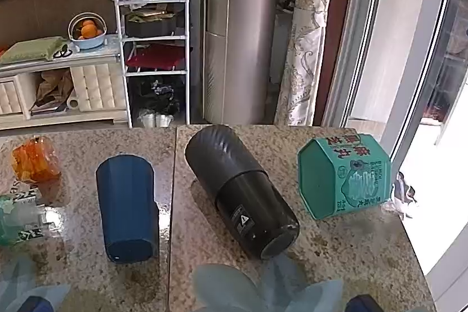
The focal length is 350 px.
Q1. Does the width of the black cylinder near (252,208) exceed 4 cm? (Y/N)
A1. Y.

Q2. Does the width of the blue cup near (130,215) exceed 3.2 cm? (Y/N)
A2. Y.

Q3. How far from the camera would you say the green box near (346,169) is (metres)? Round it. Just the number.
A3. 0.37

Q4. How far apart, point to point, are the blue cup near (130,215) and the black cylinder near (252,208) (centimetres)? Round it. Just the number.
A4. 13

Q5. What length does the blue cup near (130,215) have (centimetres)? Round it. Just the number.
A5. 13

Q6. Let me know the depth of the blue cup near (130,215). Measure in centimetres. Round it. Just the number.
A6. 37

